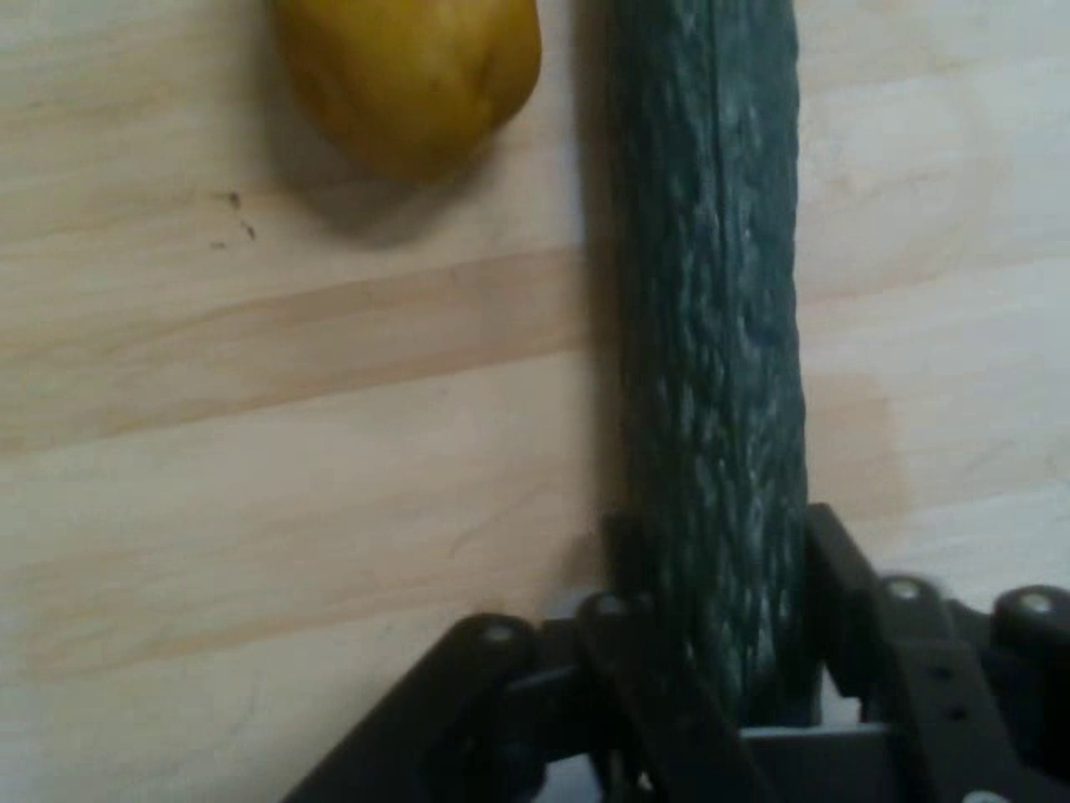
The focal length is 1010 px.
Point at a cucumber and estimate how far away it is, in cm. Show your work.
Location: (704, 82)
Edges: (622, 363), (797, 359)
Size in the image = √((797 - 622)² + (363 - 359)²) = 175 px
True size ≈ 3.1 cm
Distance = focal length × true size / size in the image = 1010 × 3.1 / 175 = 17.9 cm
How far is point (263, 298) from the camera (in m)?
0.218
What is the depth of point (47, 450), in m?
0.213
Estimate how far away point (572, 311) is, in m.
0.217
